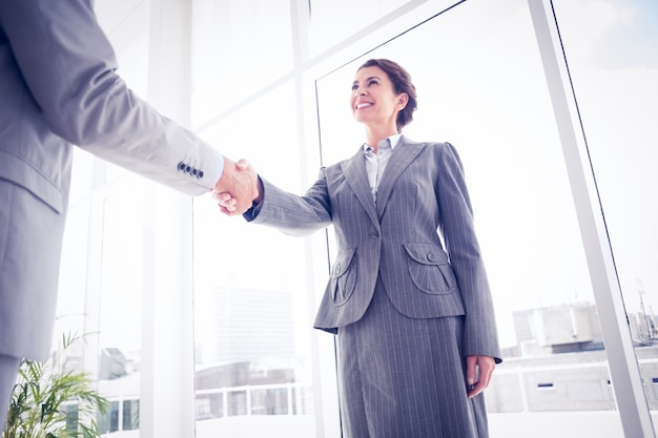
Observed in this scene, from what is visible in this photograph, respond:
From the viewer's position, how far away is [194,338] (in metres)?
3.08

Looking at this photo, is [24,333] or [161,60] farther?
[161,60]

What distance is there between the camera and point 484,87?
2.42 metres

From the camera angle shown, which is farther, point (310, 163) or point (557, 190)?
point (310, 163)

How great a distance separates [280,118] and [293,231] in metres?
1.54

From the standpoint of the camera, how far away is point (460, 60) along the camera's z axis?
2.46m

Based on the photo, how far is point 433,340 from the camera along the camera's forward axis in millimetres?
1211

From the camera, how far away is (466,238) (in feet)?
4.31

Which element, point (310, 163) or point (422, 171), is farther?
point (310, 163)

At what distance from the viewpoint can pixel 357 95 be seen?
1.68m

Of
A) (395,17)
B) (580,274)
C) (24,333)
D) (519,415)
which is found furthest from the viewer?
(519,415)

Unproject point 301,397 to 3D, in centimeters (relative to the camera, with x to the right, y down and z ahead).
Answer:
(-45, 292, 738)

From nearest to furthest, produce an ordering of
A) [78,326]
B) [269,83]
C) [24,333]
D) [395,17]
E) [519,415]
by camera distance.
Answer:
1. [24,333]
2. [395,17]
3. [269,83]
4. [78,326]
5. [519,415]

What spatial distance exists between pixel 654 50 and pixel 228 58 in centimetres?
261

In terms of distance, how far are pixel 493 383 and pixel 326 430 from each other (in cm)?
492

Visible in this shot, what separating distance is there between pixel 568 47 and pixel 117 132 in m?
1.64

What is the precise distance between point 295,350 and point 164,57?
8.04ft

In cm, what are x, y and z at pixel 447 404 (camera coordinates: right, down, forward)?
(30, 47, 115)

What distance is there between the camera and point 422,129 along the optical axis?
2.29m

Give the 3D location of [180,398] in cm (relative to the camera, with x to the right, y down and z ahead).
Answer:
(-98, 118, 297)

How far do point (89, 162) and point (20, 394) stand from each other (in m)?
2.76

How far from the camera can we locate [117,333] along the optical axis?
4125 mm

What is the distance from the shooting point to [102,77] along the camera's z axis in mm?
958
